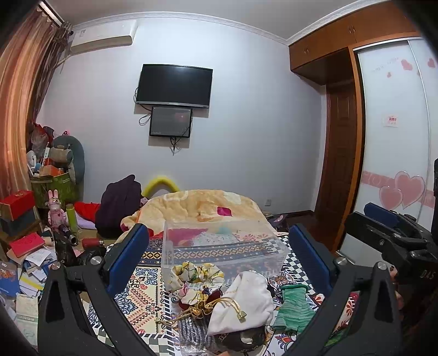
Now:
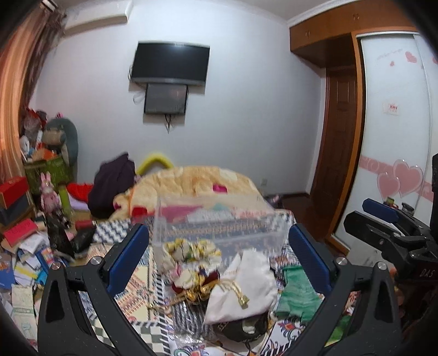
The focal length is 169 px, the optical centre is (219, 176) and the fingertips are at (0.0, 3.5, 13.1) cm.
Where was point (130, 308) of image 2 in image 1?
[139, 322]
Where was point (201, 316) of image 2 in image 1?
[204, 329]
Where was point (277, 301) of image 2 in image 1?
[274, 316]
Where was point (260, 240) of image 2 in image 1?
[261, 262]
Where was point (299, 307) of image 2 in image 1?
[294, 321]
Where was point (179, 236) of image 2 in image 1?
[185, 259]
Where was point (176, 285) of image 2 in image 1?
[182, 302]
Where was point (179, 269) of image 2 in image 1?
[185, 288]
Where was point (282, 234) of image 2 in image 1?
[282, 255]
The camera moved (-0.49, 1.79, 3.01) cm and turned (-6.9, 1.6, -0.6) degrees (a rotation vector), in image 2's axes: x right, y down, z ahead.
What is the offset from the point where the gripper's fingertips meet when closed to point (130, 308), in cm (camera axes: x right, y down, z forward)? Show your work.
Match in image 1: (139, 322)
Lens distortion: too large to triangulate
Depth by eye ≈ 17.0 cm
Right of the camera ≈ -13.6 cm
Down from the camera ≈ 20.0 cm
From the fingertips = (right, down, depth) - fingertips = (-13.6, 20.0, 17.0) - (0.0, 3.5, 13.1) = (-13.6, 16.5, 3.9) cm
Would the fingertips close on that exact spot? no
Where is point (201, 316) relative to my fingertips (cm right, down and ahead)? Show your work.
Match in image 1: (204, 329)
Lens distortion: too large to triangulate
Depth by eye ≈ 16.6 cm
Right of the camera ≈ -2.4 cm
Down from the camera ≈ 18.6 cm
From the fingertips = (right, down, depth) - fingertips = (-2.4, 18.6, 16.6) - (0.0, 3.5, 13.1) = (-2.4, 15.1, 3.5) cm
Would the fingertips close on that exact spot? no
